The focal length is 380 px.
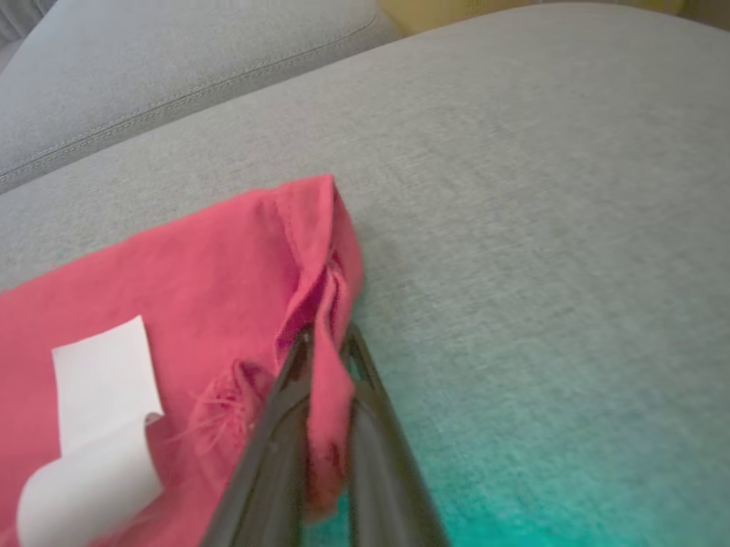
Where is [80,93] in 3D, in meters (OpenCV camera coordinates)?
(-0.293, -0.187, 0.366)

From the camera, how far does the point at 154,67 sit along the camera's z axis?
0.38 m

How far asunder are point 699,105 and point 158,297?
0.728 feet

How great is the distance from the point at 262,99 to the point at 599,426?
0.788 feet

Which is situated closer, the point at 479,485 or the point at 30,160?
the point at 479,485

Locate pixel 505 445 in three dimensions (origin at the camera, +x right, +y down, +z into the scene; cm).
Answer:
(3.2, 4.0, 8.6)

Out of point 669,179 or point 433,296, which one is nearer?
point 433,296

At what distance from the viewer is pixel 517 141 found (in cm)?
16.1

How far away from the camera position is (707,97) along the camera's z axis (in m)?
0.17

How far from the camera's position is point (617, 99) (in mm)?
176

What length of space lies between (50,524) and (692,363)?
0.15 m

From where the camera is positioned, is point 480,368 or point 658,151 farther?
point 658,151

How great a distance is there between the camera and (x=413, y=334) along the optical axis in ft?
0.35

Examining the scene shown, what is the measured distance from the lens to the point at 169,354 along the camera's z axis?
0.318ft

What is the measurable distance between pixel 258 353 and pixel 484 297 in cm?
6.6

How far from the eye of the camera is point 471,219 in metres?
0.13

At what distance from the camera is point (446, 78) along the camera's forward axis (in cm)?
21.0

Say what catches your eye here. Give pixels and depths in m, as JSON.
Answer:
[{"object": "curled white label", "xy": [102, 380], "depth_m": 0.094}, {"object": "garment", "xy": [201, 251], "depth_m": 0.112}]
